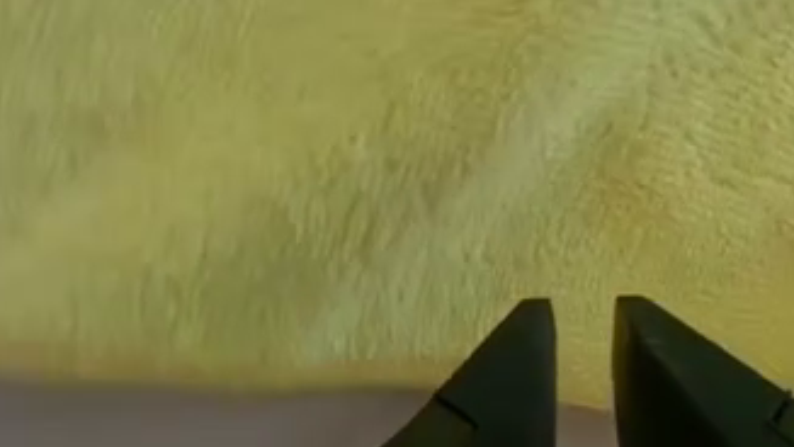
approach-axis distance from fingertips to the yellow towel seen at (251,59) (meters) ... 0.022
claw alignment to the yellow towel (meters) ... left 0.047; up 0.035
